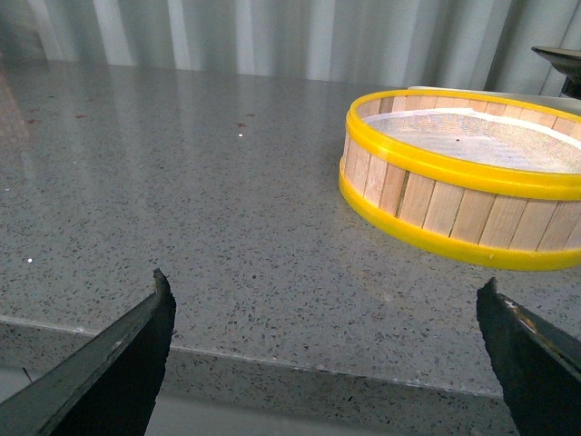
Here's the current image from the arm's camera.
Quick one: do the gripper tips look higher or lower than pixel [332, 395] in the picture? higher
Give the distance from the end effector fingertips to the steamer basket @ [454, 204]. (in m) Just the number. 0.159
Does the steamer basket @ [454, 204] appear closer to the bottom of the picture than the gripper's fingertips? no
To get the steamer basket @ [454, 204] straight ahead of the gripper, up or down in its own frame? down
